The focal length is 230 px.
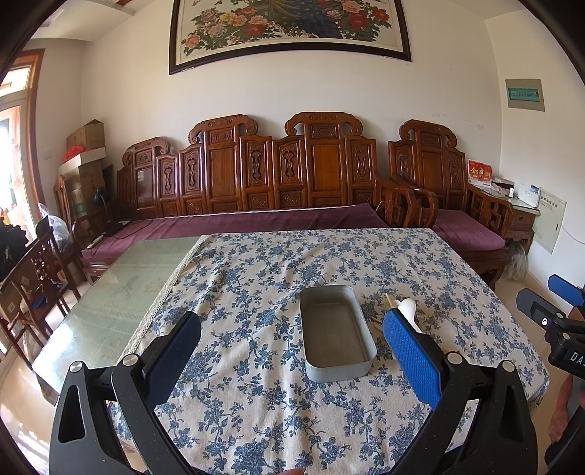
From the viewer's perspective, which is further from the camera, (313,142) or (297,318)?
(313,142)

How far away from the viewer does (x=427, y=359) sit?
0.07 metres

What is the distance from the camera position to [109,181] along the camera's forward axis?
1455 millimetres

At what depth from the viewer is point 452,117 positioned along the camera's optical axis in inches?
48.42

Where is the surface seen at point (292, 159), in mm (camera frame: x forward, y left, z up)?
(1415, -4, 597)

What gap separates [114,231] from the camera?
1347 millimetres

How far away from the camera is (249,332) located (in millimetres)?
454

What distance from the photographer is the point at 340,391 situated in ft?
1.06

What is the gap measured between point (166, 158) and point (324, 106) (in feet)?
4.02

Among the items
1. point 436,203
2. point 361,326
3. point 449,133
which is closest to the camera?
point 361,326

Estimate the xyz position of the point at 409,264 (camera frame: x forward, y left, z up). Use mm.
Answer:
(641, -371, -51)

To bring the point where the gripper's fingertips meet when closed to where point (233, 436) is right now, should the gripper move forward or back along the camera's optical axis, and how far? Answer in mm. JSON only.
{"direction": "forward", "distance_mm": 121}

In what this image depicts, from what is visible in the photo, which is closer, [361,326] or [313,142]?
[361,326]

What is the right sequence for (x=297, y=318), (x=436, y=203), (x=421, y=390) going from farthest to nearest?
(x=436, y=203) > (x=297, y=318) > (x=421, y=390)

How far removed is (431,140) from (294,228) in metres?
1.25

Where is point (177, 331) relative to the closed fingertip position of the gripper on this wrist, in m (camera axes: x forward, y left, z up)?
(-0.039, 0.054, -0.005)

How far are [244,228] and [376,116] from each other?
119.4 centimetres

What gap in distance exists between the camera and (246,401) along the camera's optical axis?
311 millimetres

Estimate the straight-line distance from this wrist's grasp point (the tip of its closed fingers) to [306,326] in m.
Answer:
0.36

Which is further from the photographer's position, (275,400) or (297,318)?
(297,318)

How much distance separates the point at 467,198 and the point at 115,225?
2.79m

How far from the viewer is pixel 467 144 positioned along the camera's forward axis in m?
1.28

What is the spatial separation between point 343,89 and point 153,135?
58.97 inches

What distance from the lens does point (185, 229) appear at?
1286 millimetres

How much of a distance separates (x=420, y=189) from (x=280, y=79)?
3.825 feet

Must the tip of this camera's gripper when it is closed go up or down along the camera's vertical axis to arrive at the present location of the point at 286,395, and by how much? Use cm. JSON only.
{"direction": "down", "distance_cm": 21.3}

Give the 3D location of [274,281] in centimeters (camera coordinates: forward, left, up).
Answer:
(61.3, 4.9, -8.9)
